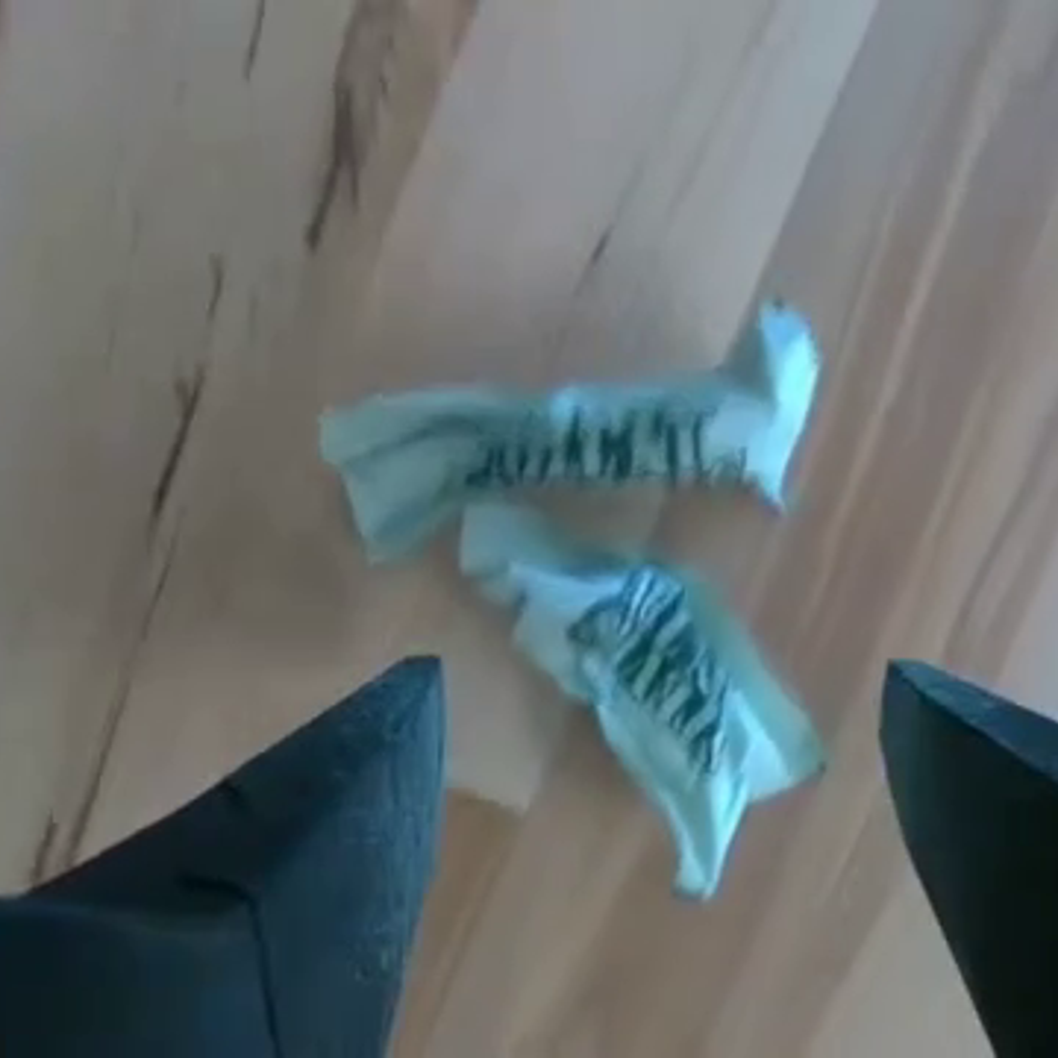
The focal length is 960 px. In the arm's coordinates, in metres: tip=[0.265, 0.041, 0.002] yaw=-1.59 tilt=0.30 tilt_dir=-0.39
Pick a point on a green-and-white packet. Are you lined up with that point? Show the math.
Green-and-white packet: at (624, 630)
Spot straight below the gripper: (663, 672)
Gap right in the image: about -0.005 m
Gap up in the image: about 0.005 m
Image right, in the arm's axes = (cos(yaw), sin(yaw)) = (cos(-1.59), sin(-1.59)) = (-0.019, -1.000)
Image up, in the arm's axes = (-sin(yaw), cos(yaw)) = (1.000, -0.019)
Move = gap right * image right + gap up * image up = -0.005 * (-0.019, -1.000) + 0.005 * (1.000, -0.019) = (0.005, 0.005) m
Target = tip + move = (0.265, 0.041) + (0.005, 0.005) = (0.270, 0.046) m
Distance to move = sqrt(0.005^2 + 0.005^2) = 0.007 m
Lined up (within 0.02 m)? 0.007 < 0.02, so yes
